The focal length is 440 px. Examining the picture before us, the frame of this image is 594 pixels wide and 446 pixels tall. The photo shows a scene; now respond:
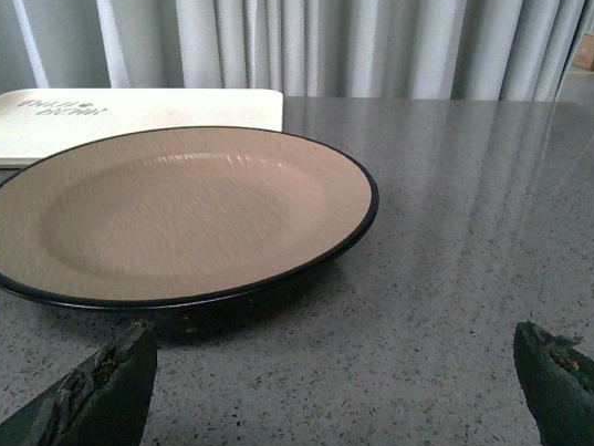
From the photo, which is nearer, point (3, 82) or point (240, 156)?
point (240, 156)

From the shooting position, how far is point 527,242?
311 mm

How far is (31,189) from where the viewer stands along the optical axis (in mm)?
261

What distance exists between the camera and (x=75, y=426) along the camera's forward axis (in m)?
0.067

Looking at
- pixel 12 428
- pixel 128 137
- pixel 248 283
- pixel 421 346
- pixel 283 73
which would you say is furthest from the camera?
pixel 283 73

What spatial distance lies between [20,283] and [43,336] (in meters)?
0.052

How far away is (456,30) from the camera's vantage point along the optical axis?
641 millimetres

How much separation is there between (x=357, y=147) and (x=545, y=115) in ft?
1.044

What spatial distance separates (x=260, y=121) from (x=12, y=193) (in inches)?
13.00

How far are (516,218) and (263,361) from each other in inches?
9.50

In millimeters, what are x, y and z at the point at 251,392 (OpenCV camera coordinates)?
(-20, 74, 189)

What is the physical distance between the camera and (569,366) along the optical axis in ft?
0.269

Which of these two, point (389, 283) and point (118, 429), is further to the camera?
point (389, 283)

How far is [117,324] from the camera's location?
8.84 inches

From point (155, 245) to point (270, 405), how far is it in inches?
4.87

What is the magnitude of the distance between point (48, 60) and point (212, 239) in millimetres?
565

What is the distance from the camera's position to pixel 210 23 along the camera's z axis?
2.062ft

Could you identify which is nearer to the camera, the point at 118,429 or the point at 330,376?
the point at 118,429

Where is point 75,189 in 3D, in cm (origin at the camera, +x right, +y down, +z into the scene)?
(-14.3, -2.1, 28.1)

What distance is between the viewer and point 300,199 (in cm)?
29.0

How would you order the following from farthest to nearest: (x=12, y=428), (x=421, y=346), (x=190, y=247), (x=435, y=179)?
1. (x=435, y=179)
2. (x=190, y=247)
3. (x=421, y=346)
4. (x=12, y=428)

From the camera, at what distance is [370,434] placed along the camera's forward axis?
17.3 cm

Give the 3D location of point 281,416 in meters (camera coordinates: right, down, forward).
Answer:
(-0.006, 0.080, 0.179)
